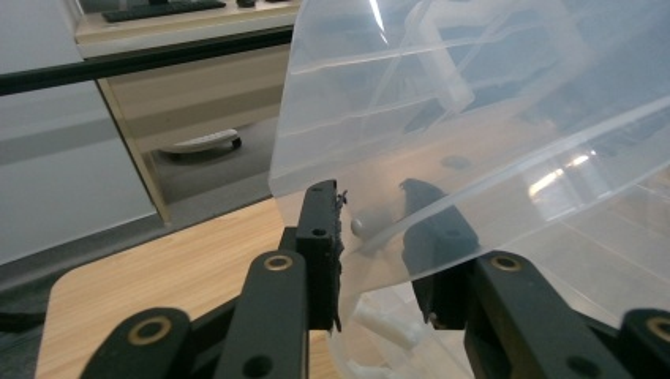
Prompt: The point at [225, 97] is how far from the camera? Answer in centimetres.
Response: 133.0 centimetres

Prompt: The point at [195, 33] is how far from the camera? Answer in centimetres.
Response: 116.8 centimetres

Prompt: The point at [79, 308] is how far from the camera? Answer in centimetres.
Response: 35.5 centimetres

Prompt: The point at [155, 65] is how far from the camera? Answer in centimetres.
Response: 89.7 centimetres

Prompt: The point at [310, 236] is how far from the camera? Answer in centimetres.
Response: 7.9 centimetres

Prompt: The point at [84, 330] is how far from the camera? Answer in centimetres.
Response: 33.2 centimetres

